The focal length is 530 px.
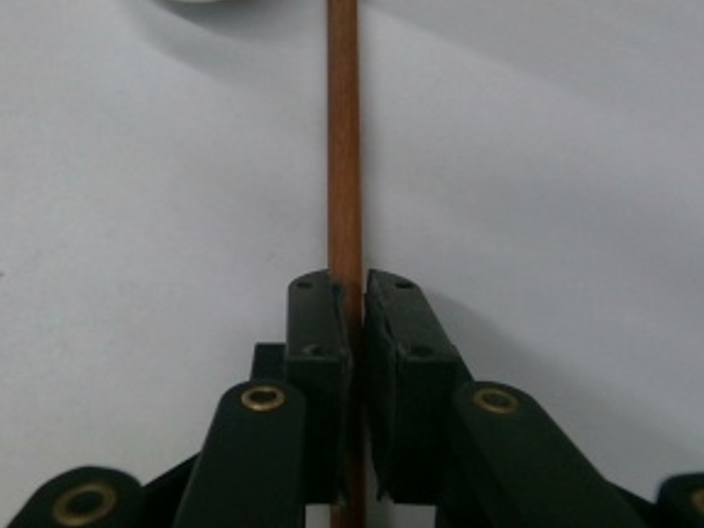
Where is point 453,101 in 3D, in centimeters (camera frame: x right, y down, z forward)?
(2.5, -4.1, 13.8)

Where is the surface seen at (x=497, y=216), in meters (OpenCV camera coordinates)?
(0.033, -0.011, 0.128)

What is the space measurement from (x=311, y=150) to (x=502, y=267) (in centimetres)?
5.2

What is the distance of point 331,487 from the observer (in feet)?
0.246

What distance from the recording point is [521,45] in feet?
0.473

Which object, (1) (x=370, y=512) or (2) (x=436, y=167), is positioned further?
(2) (x=436, y=167)

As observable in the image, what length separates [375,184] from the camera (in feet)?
0.421

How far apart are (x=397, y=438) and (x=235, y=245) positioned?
6.3 centimetres

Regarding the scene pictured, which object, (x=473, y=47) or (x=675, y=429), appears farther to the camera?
(x=473, y=47)

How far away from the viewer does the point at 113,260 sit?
117 millimetres

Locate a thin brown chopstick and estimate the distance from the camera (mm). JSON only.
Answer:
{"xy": [341, 128], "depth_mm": 129}

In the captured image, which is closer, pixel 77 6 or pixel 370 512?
pixel 370 512

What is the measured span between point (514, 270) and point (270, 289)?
2.17 inches

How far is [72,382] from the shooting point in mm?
107

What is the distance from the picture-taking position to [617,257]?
127 mm

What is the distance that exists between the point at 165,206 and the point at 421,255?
2.39 inches

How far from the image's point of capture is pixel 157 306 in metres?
0.113

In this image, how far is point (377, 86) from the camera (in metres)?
0.138
